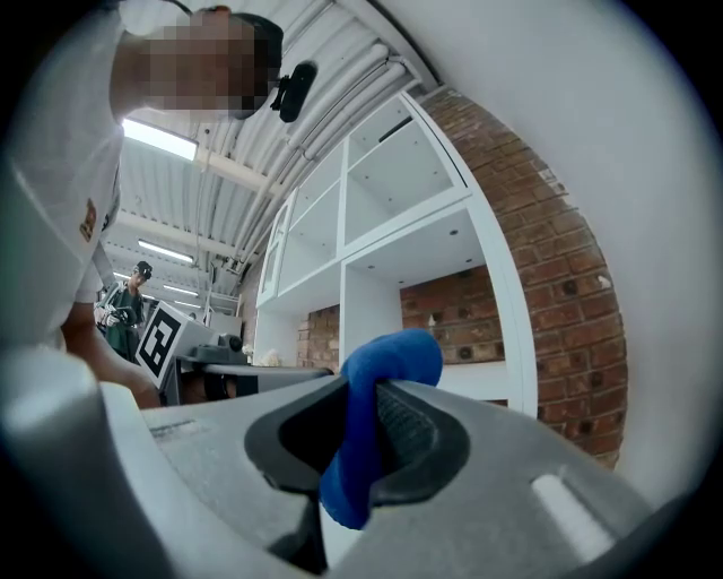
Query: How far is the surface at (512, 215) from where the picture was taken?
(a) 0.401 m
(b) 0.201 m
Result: (a)
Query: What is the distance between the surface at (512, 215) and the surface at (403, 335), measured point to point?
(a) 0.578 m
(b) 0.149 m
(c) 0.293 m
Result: (a)
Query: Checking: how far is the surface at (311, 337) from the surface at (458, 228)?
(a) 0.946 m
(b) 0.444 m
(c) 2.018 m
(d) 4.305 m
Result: (a)
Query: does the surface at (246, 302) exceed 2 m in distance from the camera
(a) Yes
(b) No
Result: (a)
